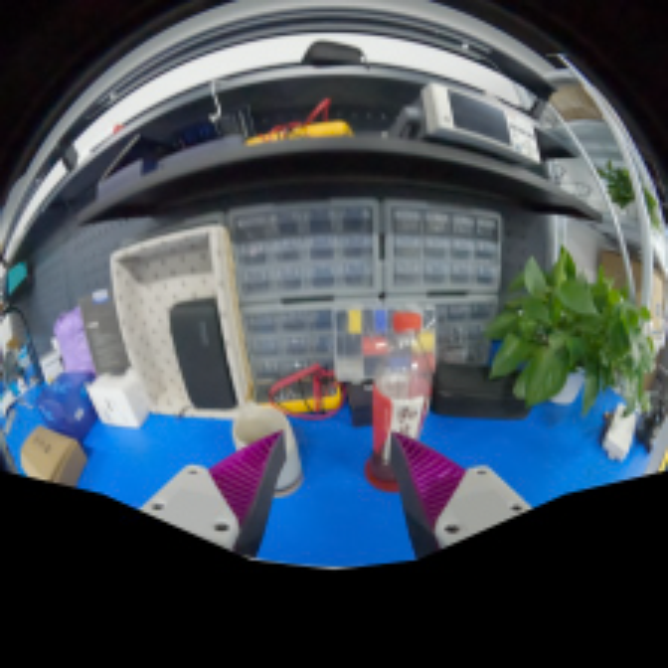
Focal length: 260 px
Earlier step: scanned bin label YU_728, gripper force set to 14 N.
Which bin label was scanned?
YU_728

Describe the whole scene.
A two-fingered gripper reaches over a workbench, seen through a wide fisheye lens. A bottle, a cup, a basket, a leafy plant and some boxes sit on the bench. Behind them are small-parts drawers, with a dark shelf of equipment above.

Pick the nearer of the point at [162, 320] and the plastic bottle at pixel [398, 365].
the plastic bottle at pixel [398, 365]

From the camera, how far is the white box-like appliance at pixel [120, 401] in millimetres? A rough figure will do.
Around 374 millimetres.

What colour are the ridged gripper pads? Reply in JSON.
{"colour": "purple"}

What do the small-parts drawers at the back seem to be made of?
Clear plastic

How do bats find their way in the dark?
Many bats use echolocation, making calls and listening for the echoes.

